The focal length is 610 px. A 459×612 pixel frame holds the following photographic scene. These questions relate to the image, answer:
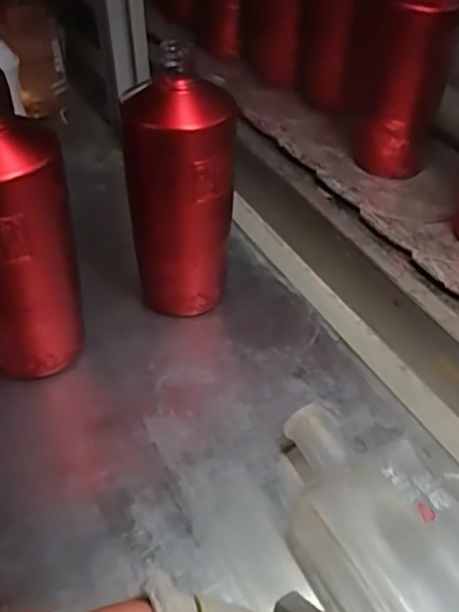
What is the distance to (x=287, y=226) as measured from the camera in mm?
684

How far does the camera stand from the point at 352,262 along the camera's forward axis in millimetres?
560

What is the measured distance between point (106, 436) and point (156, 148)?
0.206m

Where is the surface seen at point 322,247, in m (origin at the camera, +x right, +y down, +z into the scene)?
(0.094, -0.059, 0.608)

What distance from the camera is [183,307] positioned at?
0.527 meters

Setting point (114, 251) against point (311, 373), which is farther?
point (114, 251)

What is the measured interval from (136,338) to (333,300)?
0.204 m

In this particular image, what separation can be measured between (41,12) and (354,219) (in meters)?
0.512

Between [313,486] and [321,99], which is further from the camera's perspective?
[321,99]

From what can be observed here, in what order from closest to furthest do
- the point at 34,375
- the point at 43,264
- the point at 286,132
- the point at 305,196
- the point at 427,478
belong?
the point at 427,478, the point at 43,264, the point at 34,375, the point at 305,196, the point at 286,132

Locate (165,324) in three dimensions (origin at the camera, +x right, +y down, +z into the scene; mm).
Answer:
(-54, 15, 530)

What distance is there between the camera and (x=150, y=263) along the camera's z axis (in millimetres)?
528

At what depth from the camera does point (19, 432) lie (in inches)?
17.23

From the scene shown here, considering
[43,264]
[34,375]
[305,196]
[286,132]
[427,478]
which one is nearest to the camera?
[427,478]

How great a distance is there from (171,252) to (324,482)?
0.221 meters

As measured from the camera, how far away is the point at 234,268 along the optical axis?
59.6 centimetres

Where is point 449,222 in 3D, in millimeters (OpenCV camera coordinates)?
(218, -83, 595)

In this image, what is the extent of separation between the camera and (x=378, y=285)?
21.32 inches

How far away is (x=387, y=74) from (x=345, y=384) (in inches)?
13.75

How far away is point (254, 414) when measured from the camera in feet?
1.515

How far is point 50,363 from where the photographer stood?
472 mm

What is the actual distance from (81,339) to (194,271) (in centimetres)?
10.5

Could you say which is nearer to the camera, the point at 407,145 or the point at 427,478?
the point at 427,478
